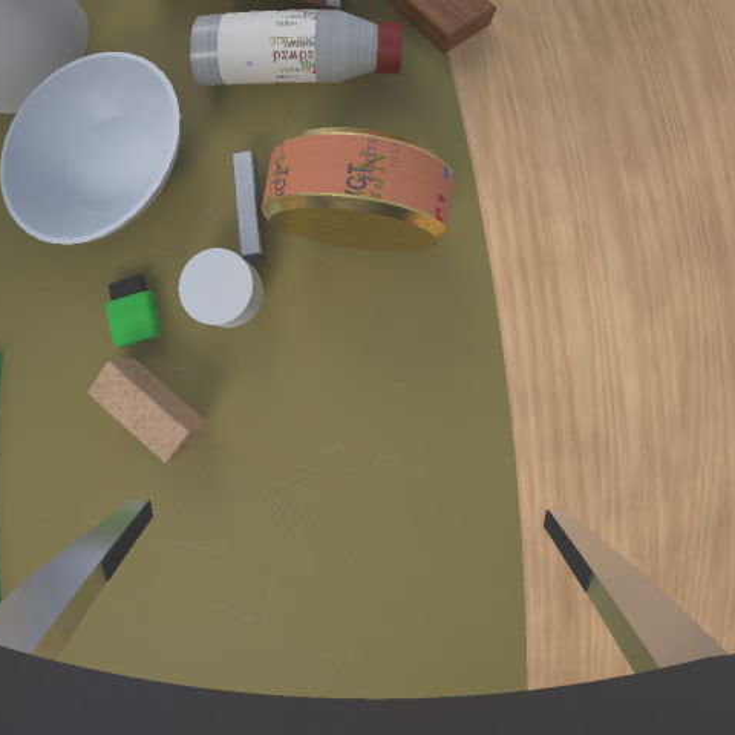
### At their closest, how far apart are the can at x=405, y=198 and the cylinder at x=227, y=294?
0.022 m

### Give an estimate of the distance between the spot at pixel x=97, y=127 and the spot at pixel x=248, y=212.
0.122 m

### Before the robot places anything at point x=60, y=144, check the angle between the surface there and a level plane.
39 deg

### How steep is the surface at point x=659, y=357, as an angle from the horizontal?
0 deg

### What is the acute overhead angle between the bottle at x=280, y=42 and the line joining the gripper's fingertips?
0 deg

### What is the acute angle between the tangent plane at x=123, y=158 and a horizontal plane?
0 deg

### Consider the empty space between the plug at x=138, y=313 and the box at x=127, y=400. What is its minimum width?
0.008 m

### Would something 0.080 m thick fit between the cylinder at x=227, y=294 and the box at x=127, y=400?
no

